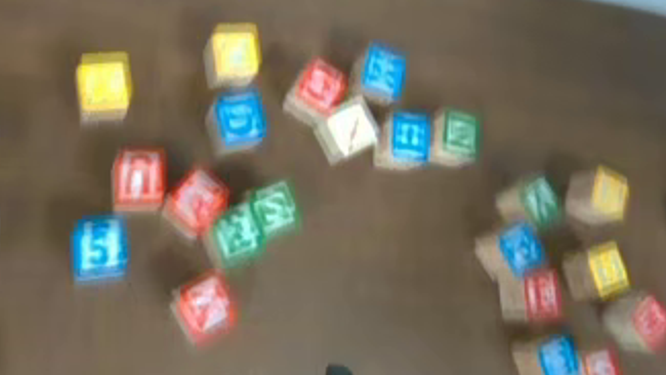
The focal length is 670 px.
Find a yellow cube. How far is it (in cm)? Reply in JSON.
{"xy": [105, 89], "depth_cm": 43.0}
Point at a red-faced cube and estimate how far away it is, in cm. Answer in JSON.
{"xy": [142, 164], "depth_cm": 42.9}
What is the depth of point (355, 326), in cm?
47.9
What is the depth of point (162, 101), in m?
0.47
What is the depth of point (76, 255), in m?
0.41
